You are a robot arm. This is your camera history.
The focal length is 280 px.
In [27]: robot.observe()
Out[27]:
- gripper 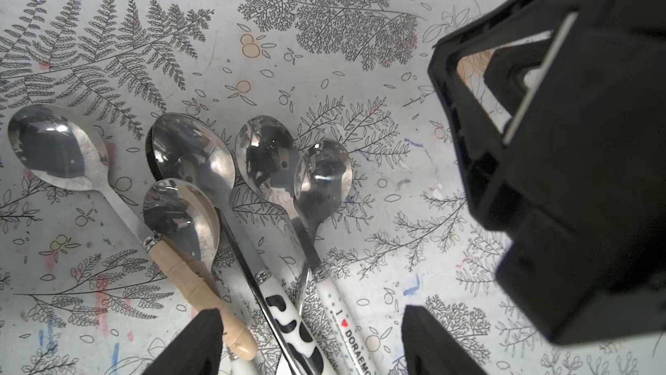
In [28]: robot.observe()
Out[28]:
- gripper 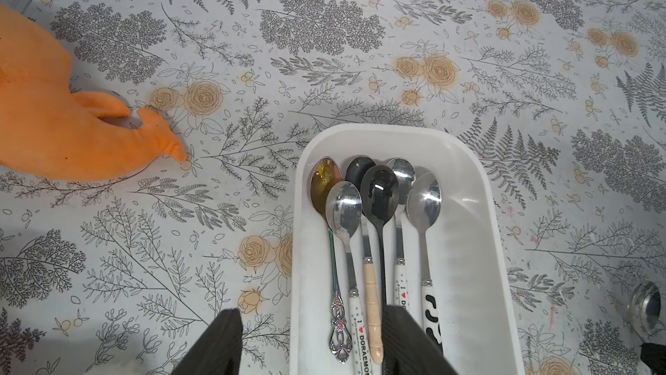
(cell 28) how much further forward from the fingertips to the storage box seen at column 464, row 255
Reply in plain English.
In the gripper's forward direction, the gap from the tips to the storage box seen at column 464, row 255 measures 13.0 cm.
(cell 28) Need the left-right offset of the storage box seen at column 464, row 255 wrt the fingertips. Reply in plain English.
To be in line with the storage box seen at column 464, row 255, the fingertips should slide 14.4 cm to the right.
